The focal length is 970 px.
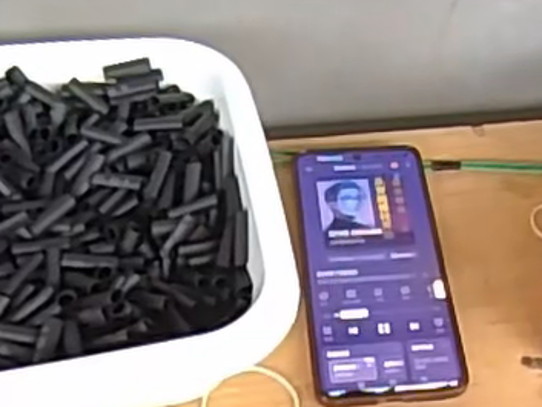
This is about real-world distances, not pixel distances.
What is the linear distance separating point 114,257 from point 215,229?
0.049 meters

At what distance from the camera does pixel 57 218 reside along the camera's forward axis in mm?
476

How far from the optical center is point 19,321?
1.411ft

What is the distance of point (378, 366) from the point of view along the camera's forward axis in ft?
1.605

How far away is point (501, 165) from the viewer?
58.4 cm

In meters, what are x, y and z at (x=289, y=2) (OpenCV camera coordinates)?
(0.012, -0.125, 0.598)

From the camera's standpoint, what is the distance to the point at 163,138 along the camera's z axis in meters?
0.506

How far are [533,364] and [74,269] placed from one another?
23.5 cm

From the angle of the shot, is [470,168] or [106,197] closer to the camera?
[106,197]

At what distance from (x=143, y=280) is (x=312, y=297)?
9.9cm

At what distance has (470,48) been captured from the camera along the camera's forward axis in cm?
63.7

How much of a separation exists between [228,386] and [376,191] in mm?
145

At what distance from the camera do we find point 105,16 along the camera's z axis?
59.7 centimetres

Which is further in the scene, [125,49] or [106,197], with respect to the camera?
[125,49]

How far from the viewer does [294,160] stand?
57.3 centimetres

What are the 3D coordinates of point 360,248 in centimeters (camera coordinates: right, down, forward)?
(5.0, 2.5, 53.6)

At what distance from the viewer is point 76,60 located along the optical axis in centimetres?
54.0

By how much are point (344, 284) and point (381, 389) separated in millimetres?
63

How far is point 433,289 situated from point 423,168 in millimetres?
85

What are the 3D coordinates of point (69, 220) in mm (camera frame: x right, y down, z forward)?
(-96, 8, 481)
